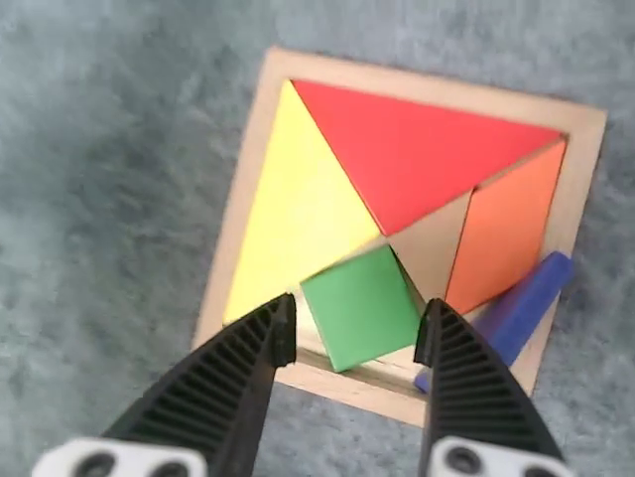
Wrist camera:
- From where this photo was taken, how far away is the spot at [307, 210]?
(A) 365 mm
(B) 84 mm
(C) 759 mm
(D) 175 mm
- (D) 175 mm
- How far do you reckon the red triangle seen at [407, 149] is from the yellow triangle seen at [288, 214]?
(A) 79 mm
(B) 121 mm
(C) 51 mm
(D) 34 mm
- (C) 51 mm
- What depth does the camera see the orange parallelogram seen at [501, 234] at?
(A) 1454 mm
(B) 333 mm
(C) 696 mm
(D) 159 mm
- (D) 159 mm
